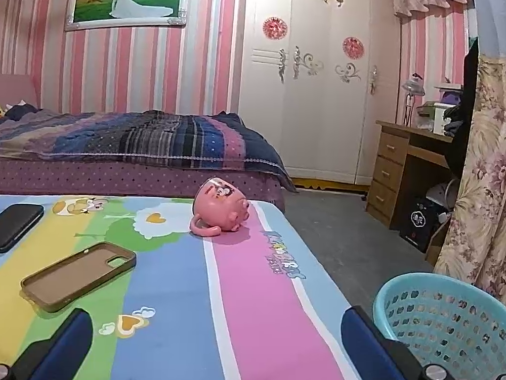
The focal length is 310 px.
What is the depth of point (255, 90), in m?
2.39
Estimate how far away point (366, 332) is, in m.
0.09
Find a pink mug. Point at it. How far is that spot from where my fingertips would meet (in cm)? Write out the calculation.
Where the fingertips would meet: at (217, 303), depth ~ 12.9 cm
Pink mug: at (220, 208), depth ~ 47.5 cm
Forward = object depth - fingertip depth = 47.5 - 12.9 = 34.6 cm
Right of the fingertips ~ 0.8 cm
Down from the fingertips ~ -5.4 cm
Total distance = sqrt(forward**2 + right**2 + down**2) = sqrt(34.6**2 + 0.8**2 + (-5.4)**2) = 35.0 cm
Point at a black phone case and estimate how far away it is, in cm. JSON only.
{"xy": [15, 221], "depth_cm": 43.3}
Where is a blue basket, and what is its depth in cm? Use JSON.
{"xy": [448, 322], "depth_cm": 35.1}
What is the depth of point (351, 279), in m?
1.30
